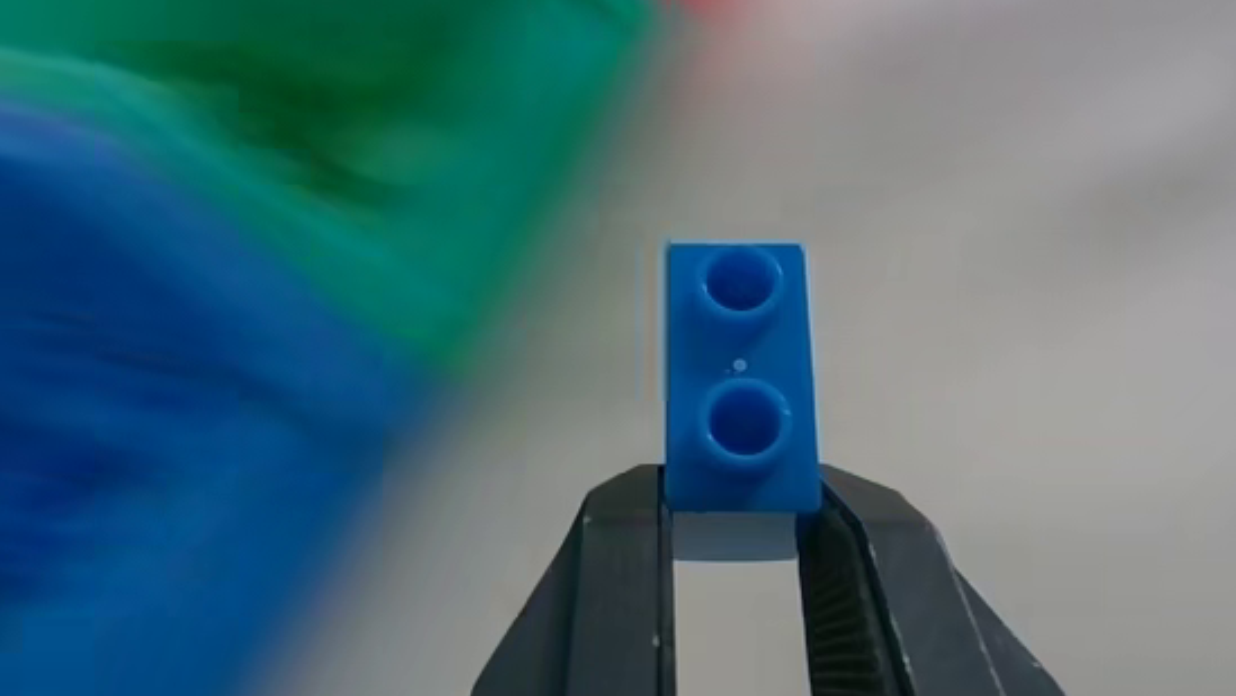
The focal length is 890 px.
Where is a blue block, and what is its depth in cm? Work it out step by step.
Location: (739, 311)
Edge pixels: (667, 378), (811, 378)
Apparent size = 811 − 667 = 144 px
True size ≈ 1.4 cm
Distance from the camera = focal length × true size / apparent size = 890 × 1.4 / 144 = 8.7 cm
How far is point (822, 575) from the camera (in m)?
0.085
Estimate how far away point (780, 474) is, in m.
0.085
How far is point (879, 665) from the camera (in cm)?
6.5
